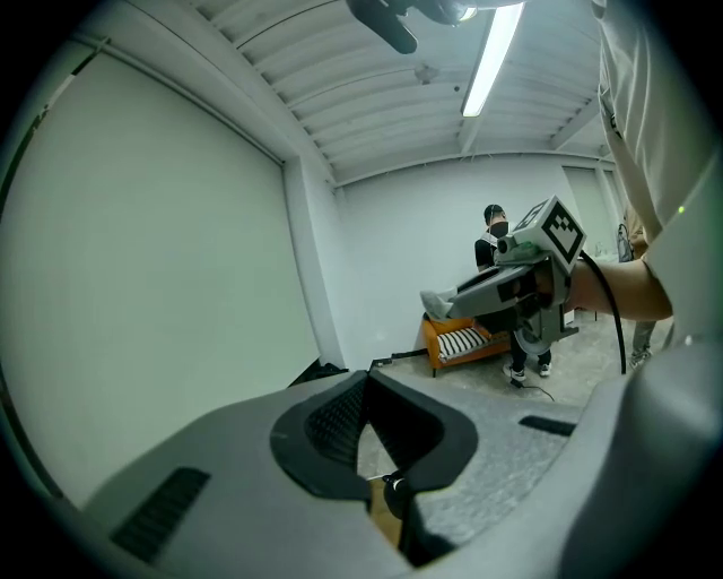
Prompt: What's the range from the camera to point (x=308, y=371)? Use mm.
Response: 1369

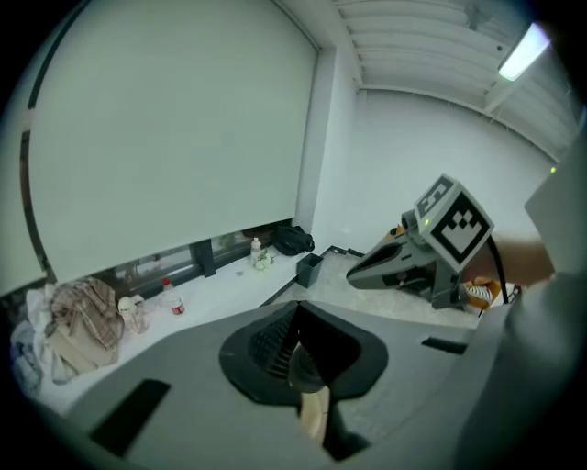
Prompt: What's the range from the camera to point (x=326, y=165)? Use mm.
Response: 1282

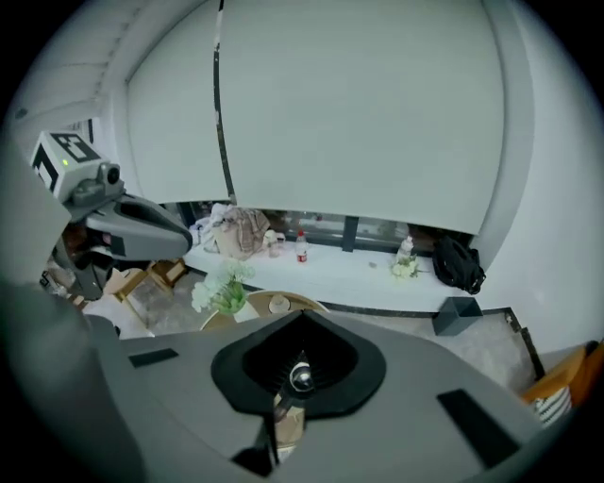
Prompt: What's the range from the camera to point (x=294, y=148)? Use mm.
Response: 691

